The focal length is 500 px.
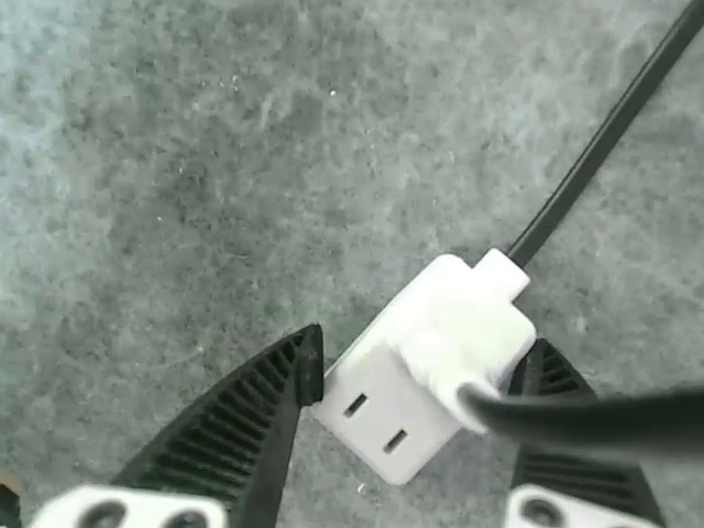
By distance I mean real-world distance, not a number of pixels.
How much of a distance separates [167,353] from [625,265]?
0.422 ft

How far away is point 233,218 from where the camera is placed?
143 mm

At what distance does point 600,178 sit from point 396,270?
56 millimetres

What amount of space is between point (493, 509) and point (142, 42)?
0.164 metres

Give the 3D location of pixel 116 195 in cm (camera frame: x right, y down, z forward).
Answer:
(-6.8, -1.9, 14.8)

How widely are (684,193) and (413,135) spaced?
0.068 m

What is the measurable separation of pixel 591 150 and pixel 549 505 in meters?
0.087

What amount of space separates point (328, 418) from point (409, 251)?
0.049 m

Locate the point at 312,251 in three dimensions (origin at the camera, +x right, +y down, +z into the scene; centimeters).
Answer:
(-1.0, -0.2, 14.1)

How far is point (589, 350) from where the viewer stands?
130 mm

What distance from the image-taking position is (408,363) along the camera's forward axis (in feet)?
0.394

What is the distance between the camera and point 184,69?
141mm

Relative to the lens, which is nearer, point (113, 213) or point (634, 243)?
point (634, 243)

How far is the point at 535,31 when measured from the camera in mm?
126

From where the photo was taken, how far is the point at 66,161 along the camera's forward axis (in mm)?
149

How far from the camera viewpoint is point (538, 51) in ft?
0.414

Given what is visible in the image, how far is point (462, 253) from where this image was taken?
0.440ft

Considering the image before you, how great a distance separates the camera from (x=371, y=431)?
130 mm

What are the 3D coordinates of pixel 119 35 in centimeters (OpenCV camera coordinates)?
(-6.5, -6.4, 14.3)
